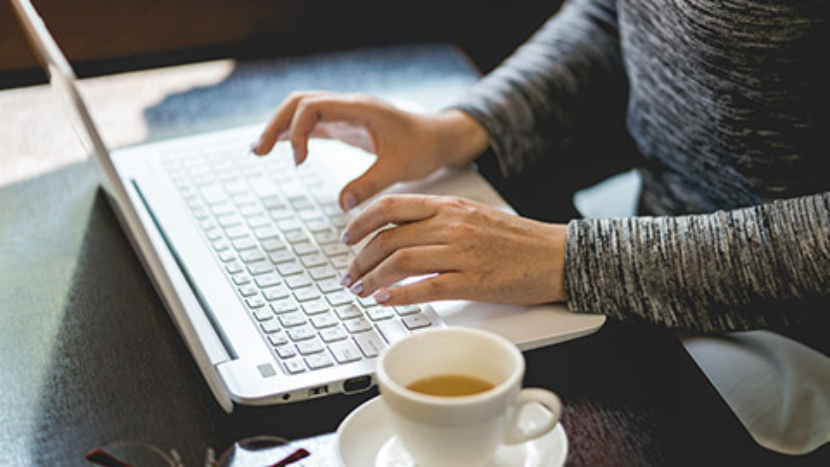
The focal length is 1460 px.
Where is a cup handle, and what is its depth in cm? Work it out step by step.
Position in the image: (536, 429)
Opposite edges: (509, 443), (552, 393)
Size in the image = √((552 − 509)² + (443 − 393)²) = 66 px
True size ≈ 4.1 cm
Distance from the camera = focal length × true size ÷ size in the image = 1460 × 4.1 ÷ 66 = 90.7 cm
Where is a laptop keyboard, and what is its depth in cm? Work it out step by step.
Position in the image: (287, 256)
Opposite edges: (204, 149), (367, 357)
Size in the image = √((367 − 204)² + (357 − 149)²) = 264 px
True size ≈ 20.9 cm
Distance from the camera = focal length × true size ÷ size in the image = 1460 × 20.9 ÷ 264 = 115.6 cm
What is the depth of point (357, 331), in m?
1.049
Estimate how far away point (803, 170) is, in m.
1.180
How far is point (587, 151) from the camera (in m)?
1.414
